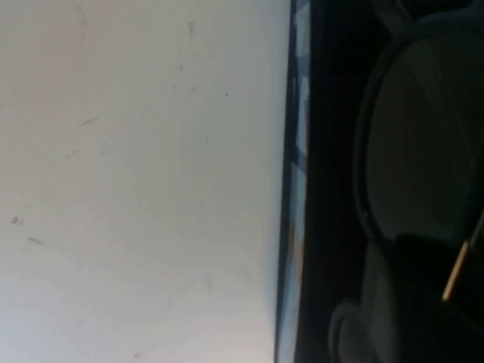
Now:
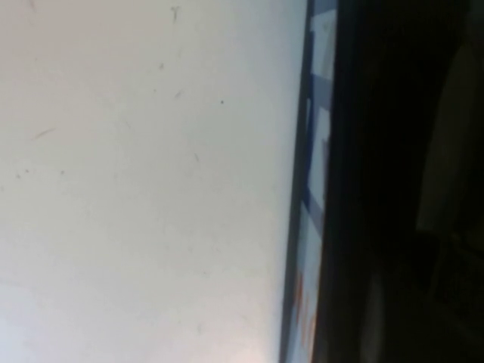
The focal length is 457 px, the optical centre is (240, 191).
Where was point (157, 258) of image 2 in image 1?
[176, 221]
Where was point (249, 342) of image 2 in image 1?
[250, 293]
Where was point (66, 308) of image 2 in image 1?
[102, 265]
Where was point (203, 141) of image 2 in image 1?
[212, 126]
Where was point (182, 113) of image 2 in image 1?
[196, 104]
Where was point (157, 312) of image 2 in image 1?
[176, 268]
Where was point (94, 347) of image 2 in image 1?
[124, 298]
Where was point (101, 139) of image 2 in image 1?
[134, 126]
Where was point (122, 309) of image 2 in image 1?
[148, 265]
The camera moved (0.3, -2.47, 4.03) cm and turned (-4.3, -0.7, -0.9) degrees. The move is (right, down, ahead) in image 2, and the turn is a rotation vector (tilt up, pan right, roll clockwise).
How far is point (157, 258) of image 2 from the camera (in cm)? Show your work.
In image 1: (176, 221)
Lens distortion: small
With the camera's turn undone = (176, 221) rotated by (4.3, 0.7, 0.9) degrees = (182, 186)
Parallax in y = 186 - 258 = -72 px
Pixels from centre = 186 - 191 = -5 px
Depth = (focal length · move down - pixels from centre · move ahead) / parallax = (457 · (-2.47) - (-5) · 4.03) / (-72) = (-1128.79 - (-20.15)) / (-72) = -1108.64 / (-72) = 15.4 cm
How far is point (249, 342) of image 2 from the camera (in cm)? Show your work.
In image 1: (250, 293)
Lens distortion: small
With the camera's turn undone = (250, 293) rotated by (4.3, 0.7, 0.9) degrees = (254, 258)
Parallax in y = 258 - 342 = -84 px
Pixels from centre = 258 - 191 = 67 px
Depth = (focal length · move down - pixels from centre · move ahead) / parallax = (457 · (-2.47) - 67 · 4.03) / (-84) = (-1128.79 - 270.01) / (-84) = -1398.8 / (-84) = 16.7 cm
